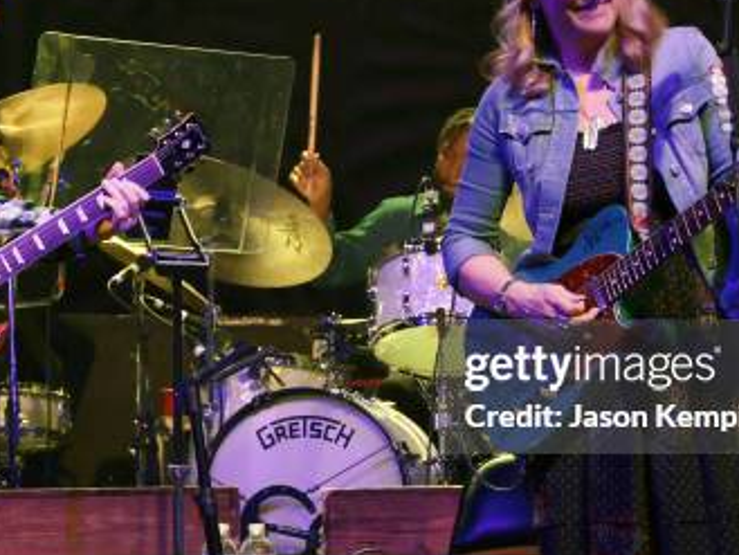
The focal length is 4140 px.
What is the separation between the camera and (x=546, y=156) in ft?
27.6

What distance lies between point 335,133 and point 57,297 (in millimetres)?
2329

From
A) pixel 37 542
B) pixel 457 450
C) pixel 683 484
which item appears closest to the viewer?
pixel 683 484

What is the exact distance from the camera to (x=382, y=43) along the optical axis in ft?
56.1

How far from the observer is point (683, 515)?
7.60m

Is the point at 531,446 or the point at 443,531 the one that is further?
the point at 443,531

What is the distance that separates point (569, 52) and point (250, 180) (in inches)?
237

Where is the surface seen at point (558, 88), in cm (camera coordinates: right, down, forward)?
(39, -39, 854)

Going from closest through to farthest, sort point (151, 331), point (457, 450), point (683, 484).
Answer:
point (683, 484) < point (457, 450) < point (151, 331)

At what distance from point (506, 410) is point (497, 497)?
0.63ft

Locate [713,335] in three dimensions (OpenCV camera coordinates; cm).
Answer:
(65, 11, 785)

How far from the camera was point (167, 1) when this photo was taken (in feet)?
56.2

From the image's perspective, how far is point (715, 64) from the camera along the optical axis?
8349 mm

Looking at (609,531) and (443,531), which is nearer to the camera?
(609,531)

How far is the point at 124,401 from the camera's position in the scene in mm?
16433

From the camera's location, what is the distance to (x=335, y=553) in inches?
451

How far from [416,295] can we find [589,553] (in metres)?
7.17

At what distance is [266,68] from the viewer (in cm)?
1438

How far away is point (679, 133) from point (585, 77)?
0.36m

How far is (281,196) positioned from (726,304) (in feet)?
22.6

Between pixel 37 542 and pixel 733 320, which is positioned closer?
pixel 733 320

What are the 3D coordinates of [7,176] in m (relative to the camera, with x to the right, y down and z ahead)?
(-1.19, -0.33, 13.59)

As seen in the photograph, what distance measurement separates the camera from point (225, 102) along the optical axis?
47.3 feet
